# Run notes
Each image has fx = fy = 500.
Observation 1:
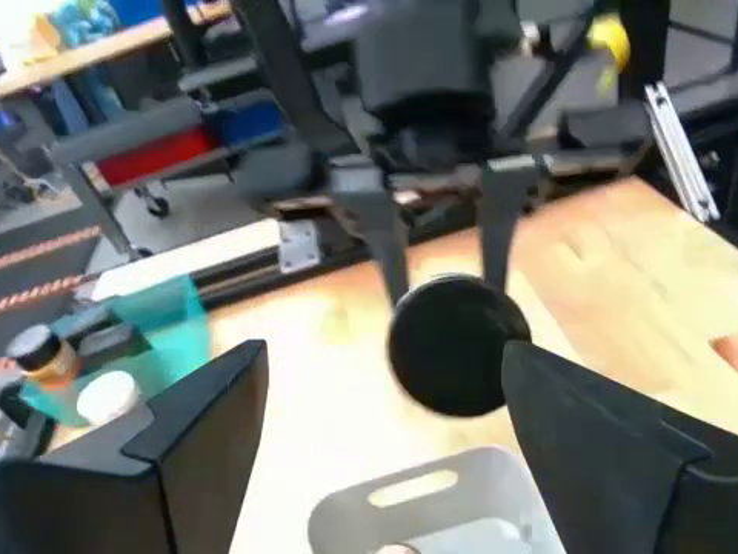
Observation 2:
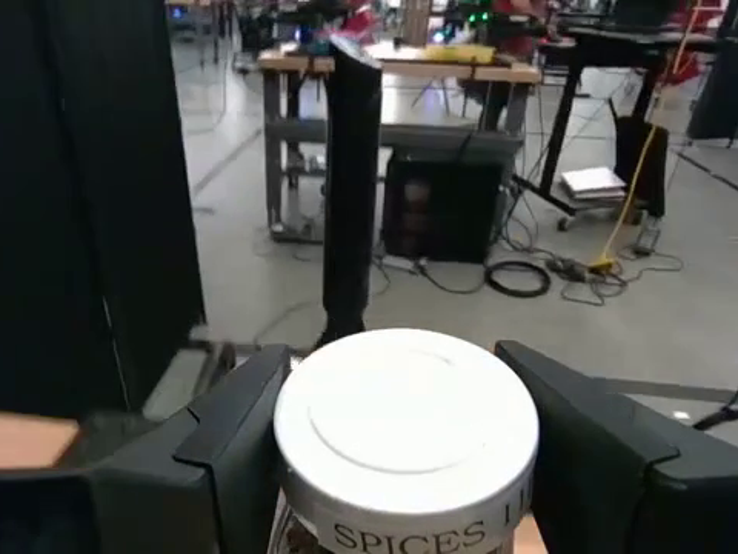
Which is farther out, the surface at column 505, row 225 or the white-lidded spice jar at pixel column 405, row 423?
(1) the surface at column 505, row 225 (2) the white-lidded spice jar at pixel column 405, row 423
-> 1
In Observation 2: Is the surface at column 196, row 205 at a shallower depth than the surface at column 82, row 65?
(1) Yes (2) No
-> 2
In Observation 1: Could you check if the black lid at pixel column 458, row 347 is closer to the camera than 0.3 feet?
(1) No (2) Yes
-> 1
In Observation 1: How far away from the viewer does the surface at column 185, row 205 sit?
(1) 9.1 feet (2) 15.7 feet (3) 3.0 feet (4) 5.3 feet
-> 1
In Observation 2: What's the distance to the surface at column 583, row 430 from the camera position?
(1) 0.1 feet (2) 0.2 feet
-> 2
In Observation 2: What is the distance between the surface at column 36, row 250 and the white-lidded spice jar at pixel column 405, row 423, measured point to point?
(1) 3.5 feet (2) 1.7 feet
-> 1
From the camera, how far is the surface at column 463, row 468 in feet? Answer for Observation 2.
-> 0.2 feet
